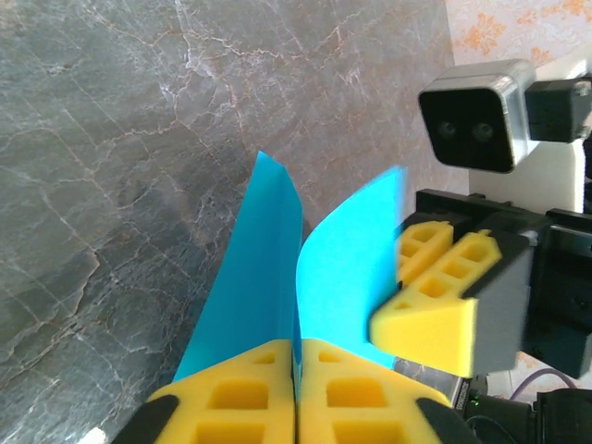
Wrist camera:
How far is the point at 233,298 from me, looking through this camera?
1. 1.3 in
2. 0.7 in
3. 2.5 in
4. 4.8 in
4
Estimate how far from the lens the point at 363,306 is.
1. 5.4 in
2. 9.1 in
1
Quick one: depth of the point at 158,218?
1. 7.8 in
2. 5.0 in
2
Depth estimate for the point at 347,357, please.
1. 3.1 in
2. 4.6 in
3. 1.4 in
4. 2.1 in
1
